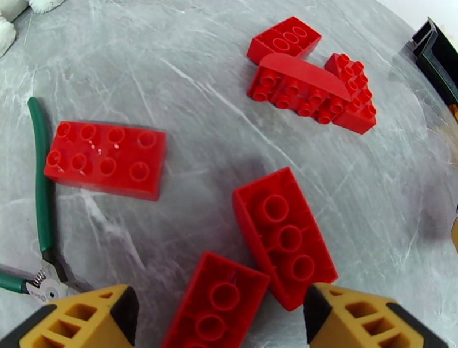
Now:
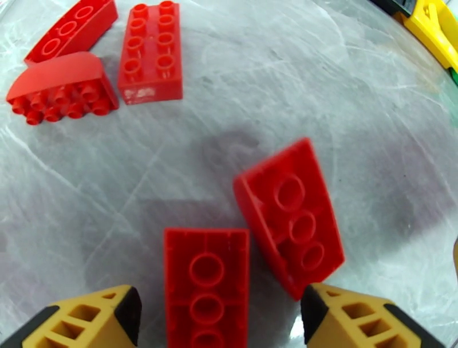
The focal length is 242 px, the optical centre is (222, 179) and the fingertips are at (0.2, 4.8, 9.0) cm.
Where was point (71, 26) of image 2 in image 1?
[294, 38]
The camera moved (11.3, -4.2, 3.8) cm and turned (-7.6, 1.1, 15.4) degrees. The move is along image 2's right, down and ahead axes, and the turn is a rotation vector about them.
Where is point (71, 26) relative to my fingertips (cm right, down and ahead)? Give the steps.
Same point in image 1: (294, 38)
Lens distortion: too large to triangulate
Depth ≈ 10.2 cm
Right of the camera ≈ -9.5 cm
Down from the camera ≈ -9.6 cm
Offset = (right, down, depth) − fingertips = (-9.5, -9.6, 10.2) − (0.2, 4.8, 9.0) = (-9.7, -14.4, 1.2) cm
If I closed now, would that point be between the fingertips? no
